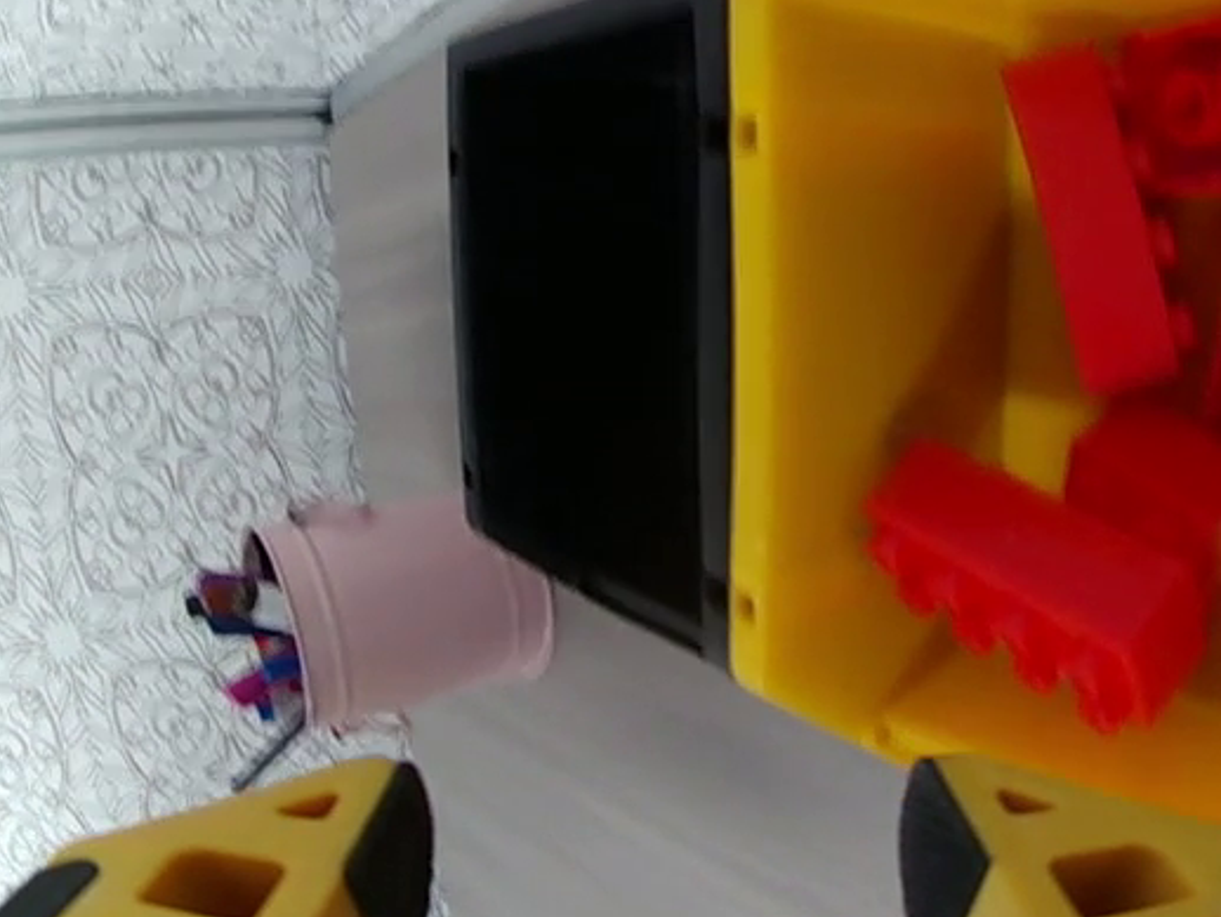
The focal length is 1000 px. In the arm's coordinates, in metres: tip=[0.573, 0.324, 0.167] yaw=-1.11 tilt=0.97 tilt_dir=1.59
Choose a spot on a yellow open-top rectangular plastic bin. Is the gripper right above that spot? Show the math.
Yellow open-top rectangular plastic bin: at (854, 227)
Spot straight below the gripper: (1142, 578)
Gap right in the picture: about -0.064 m
Gap up in the picture: about 0.054 m
Picture right, in the arm's axes = (cos(yaw), sin(yaw)) = (cos(-1.11), sin(-1.11)) = (0.445, -0.896)
Picture up, in the arm's axes = (-sin(yaw), cos(yaw)) = (0.896, 0.445)
Move = gap right * picture right + gap up * picture up = -0.064 * (0.445, -0.896) + 0.054 * (0.896, 0.445) = (0.020, 0.081) m
Goal = tip + move = (0.573, 0.324) + (0.020, 0.081) = (0.593, 0.405) m
Distance to move = sqrt(0.020^2 + 0.081^2) = 0.083 m
Lined up (within 0.02 m)? 0.083 >= 0.02, so no
